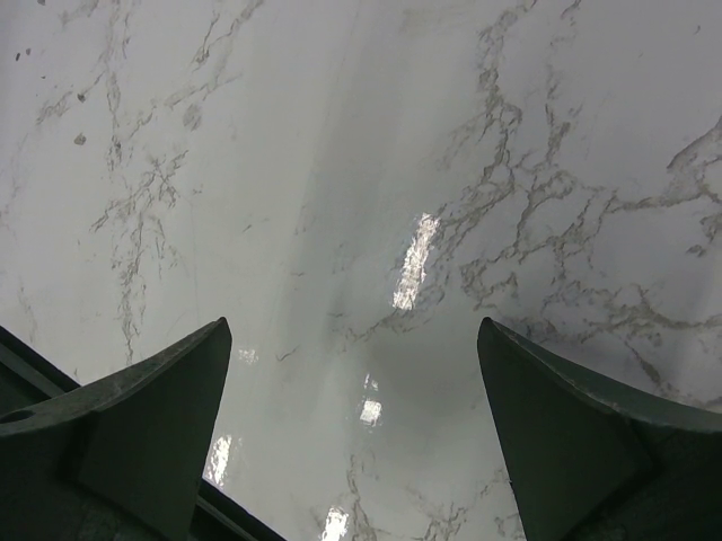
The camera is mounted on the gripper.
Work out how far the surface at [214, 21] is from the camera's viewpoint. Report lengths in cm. 21.5 cm
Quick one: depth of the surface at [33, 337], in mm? 284 mm
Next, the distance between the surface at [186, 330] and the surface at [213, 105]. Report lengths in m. 0.113 m
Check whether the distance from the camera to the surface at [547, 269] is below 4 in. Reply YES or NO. NO
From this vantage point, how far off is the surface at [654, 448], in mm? 62 mm
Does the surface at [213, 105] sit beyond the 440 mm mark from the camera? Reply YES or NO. NO
